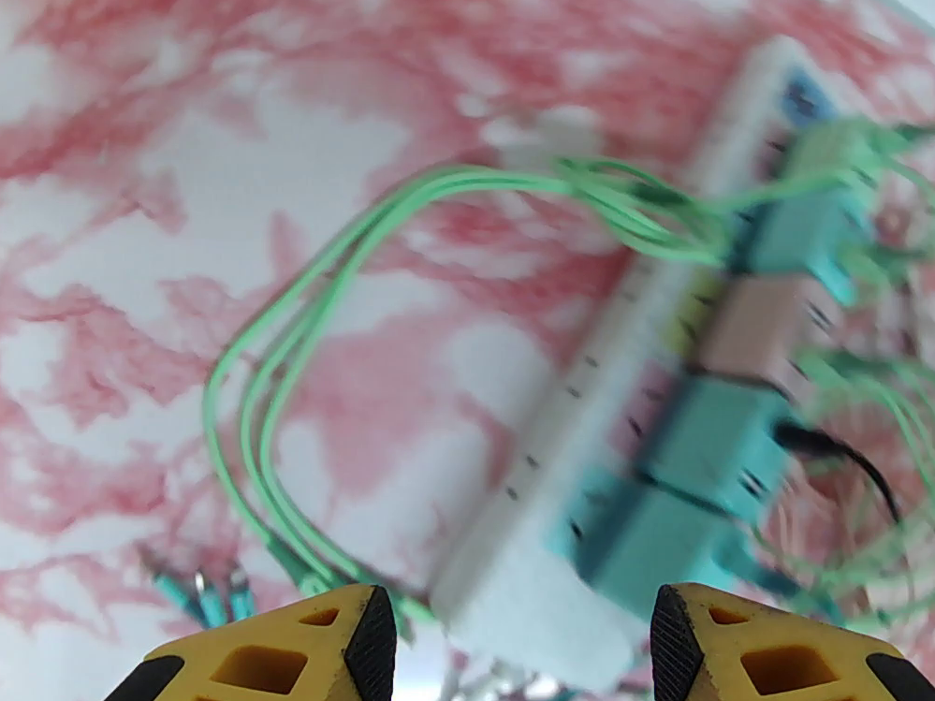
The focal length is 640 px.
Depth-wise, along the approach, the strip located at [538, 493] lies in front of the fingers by 4 inches.
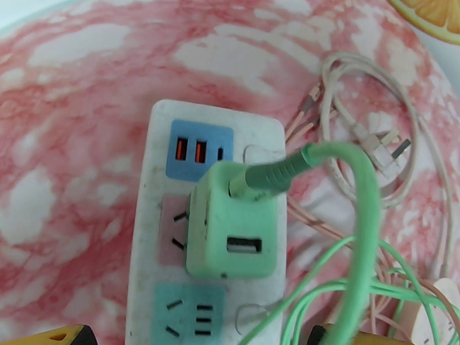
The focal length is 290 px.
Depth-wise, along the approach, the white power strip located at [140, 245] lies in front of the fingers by 2 inches.
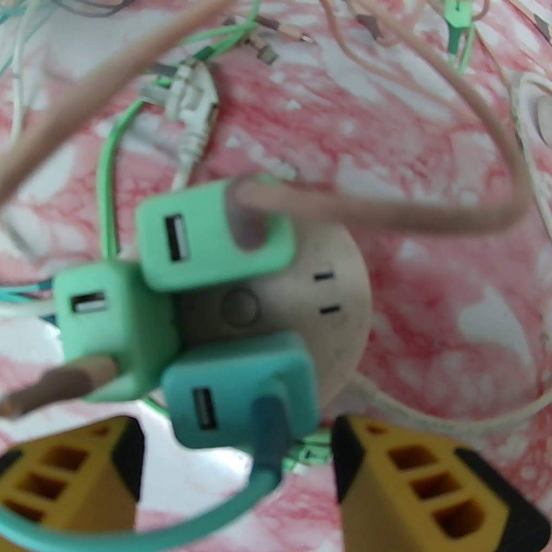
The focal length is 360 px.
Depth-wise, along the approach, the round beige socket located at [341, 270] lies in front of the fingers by 2 inches.
